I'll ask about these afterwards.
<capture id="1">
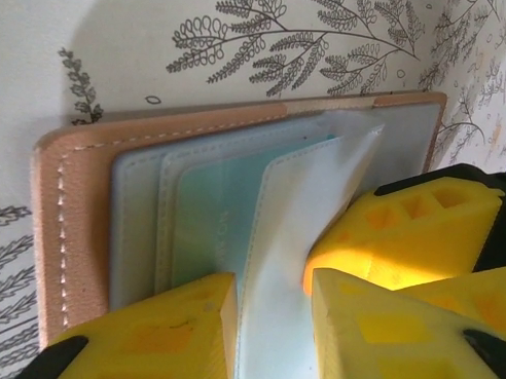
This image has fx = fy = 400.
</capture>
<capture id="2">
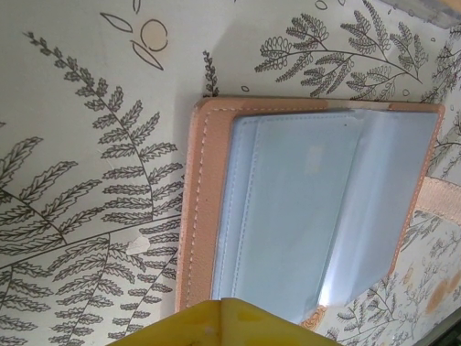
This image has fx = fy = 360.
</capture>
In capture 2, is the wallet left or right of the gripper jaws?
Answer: right
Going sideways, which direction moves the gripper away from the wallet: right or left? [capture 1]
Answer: right
